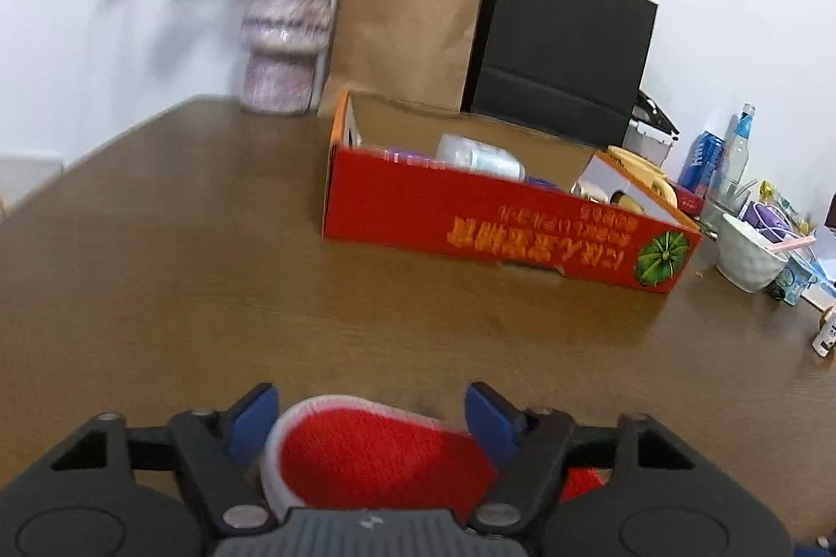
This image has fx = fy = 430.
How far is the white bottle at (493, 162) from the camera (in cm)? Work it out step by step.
Physical size ≈ 9.5 cm
Edge pixels: (437, 146), (525, 171)
Size in the image = √((525 - 437)² + (171 - 146)²) = 91 px
Distance = focal length · physical size / size in the image = 430 · 9.5 / 91 = 44.9 cm
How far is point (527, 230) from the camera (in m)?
0.296
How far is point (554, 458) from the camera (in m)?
0.076
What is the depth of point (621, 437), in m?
0.080
